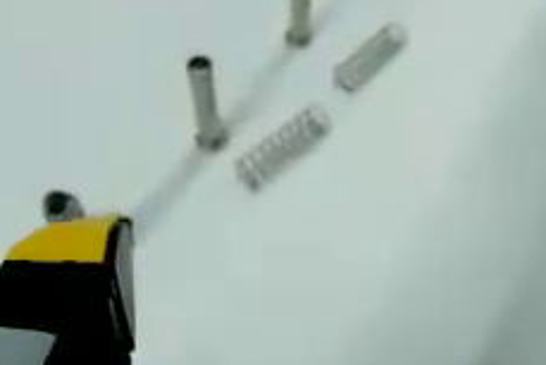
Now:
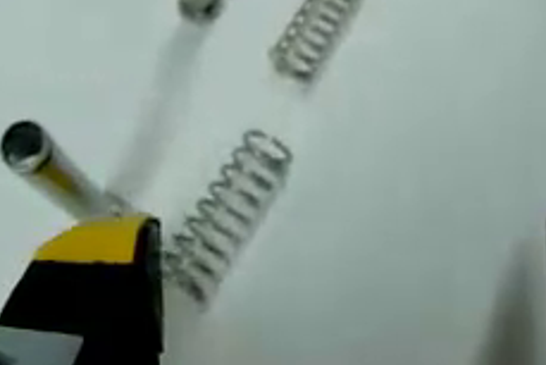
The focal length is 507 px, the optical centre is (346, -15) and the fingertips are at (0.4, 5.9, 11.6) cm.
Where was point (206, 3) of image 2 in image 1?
[301, 37]
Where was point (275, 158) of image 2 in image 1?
[318, 137]
